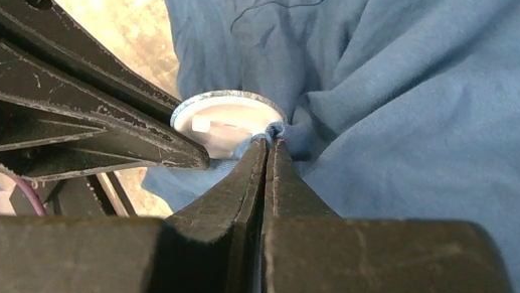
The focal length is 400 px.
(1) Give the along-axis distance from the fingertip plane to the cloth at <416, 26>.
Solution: 5.9 centimeters
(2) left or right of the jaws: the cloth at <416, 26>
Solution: right
